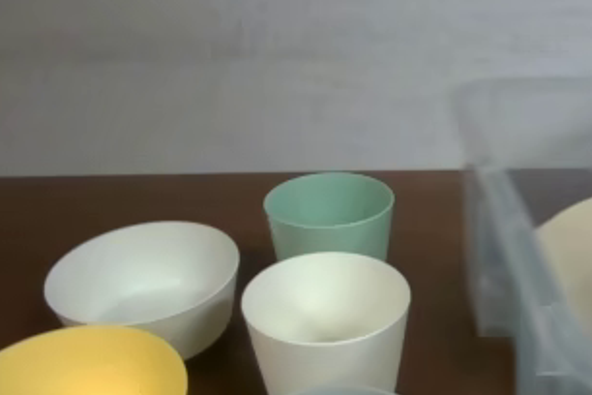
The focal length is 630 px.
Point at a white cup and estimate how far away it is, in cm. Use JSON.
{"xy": [324, 303], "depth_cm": 33.1}
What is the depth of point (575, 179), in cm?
41.5
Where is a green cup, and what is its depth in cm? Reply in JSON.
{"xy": [327, 210], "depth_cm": 41.0}
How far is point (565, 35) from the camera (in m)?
0.558
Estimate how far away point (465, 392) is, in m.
0.354
